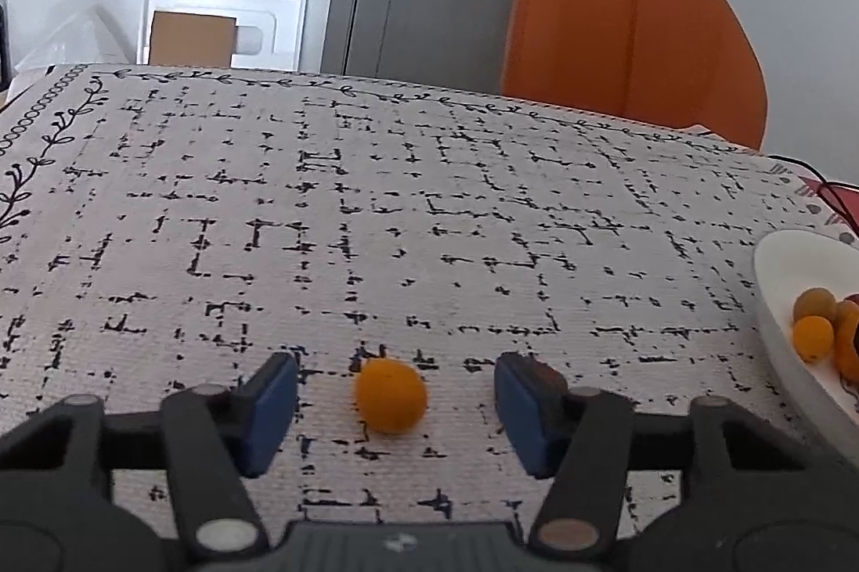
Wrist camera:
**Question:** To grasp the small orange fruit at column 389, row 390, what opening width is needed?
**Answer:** 2.4 cm.

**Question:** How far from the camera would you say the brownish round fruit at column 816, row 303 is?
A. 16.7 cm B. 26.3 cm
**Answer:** B

